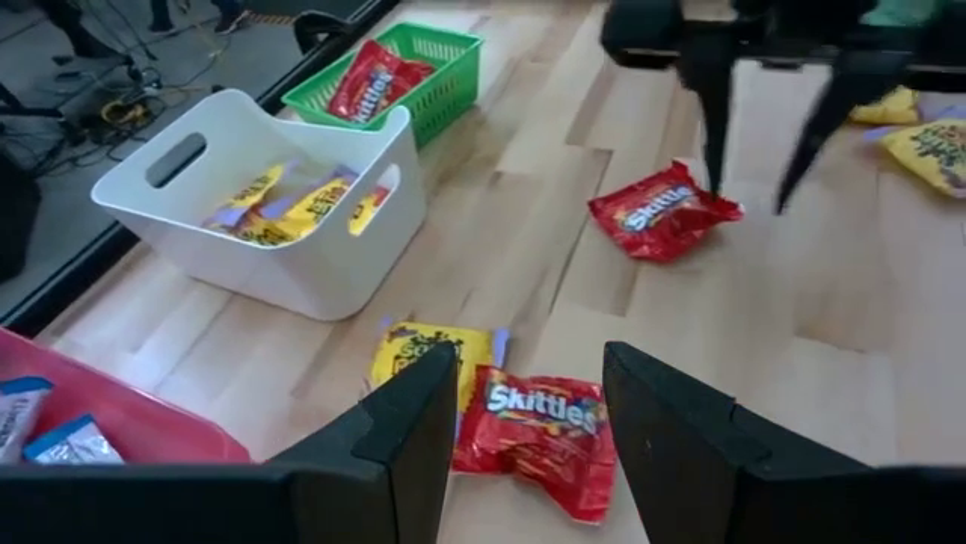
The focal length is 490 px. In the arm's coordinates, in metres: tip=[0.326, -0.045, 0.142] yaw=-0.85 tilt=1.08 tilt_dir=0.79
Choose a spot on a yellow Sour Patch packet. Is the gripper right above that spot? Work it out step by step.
Yellow Sour Patch packet: at (894, 111)
Where the gripper would land: (549, 539)
Gap right in the picture ≈ 0.266 m
Gap up in the picture ≈ 0.260 m
Picture right, in the arm's axes = (cos(yaw), sin(yaw)) = (cos(-0.85), sin(-0.85)) = (0.660, -0.751)
Picture up, in the arm's axes = (-sin(yaw), cos(yaw)) = (0.751, 0.660)
Move = gap right × picture right + gap up × picture up = 0.266 × (0.660, -0.751) + 0.260 × (0.751, 0.660) = (0.371, -0.028) m
Target = tip + move = (0.326, -0.045) + (0.371, -0.028) = (0.697, -0.073) m
Distance to move = √(0.371² + (-0.028)²) = 0.372 m
Lined up (within 0.02 m)? 0.372 ≥ 0.02, so no
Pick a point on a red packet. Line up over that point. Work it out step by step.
Red packet: at (661, 212)
Where the gripper would land: (549, 539)
Gap right in the picture ≈ 0.089 m
Gap up in the picture ≈ 0.186 m
Picture right, in the arm's axes = (cos(yaw), sin(yaw)) = (cos(-0.85), sin(-0.85)) = (0.660, -0.751)
Picture up, in the arm's axes = (-sin(yaw), cos(yaw)) = (0.751, 0.660)
Move = gap right × picture right + gap up × picture up = 0.089 × (0.660, -0.751) + 0.186 × (0.751, 0.660) = (0.198, 0.056) m
Target = tip + move = (0.326, -0.045) + (0.198, 0.056) = (0.524, 0.011) m
Distance to move = √(0.198² + 0.056²) = 0.206 m
Lined up to begin with (within 0.02 m)? 0.206 ≥ 0.02, so no
